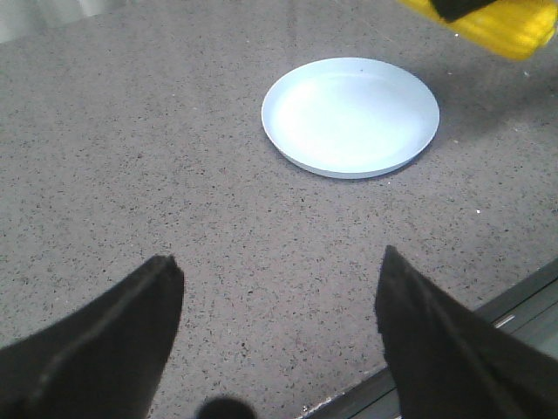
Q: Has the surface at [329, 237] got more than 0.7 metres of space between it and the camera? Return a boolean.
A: False
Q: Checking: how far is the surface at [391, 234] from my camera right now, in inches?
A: 14.5 inches.
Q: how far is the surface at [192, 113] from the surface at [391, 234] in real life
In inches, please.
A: 10.4 inches.
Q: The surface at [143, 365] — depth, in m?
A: 0.093 metres.
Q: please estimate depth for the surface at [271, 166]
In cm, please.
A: 43.0 centimetres.
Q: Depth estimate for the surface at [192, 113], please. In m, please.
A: 0.491 metres.
